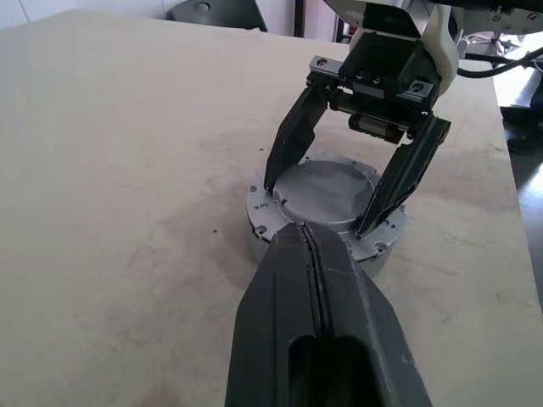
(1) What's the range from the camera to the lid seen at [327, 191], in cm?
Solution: 18.7
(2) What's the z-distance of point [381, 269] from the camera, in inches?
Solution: 7.0
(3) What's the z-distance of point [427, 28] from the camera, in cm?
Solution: 15.7
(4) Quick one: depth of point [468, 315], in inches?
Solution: 6.5
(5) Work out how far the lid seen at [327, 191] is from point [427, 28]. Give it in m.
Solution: 0.093
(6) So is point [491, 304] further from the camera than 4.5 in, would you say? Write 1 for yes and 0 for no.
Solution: 1
